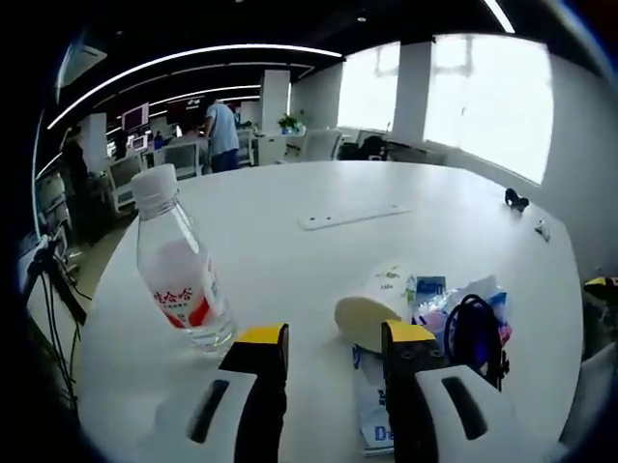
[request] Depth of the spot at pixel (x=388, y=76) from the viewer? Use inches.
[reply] Roughly 99 inches from the viewpoint.
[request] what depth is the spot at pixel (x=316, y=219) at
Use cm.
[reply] Maybe 42 centimeters.
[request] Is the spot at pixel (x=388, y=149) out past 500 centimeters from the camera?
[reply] No
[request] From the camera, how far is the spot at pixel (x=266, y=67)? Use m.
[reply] 3.98 meters or so.
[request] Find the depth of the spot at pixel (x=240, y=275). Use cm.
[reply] It's about 27 centimeters away.
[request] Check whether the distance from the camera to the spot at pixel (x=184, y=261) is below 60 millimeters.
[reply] No
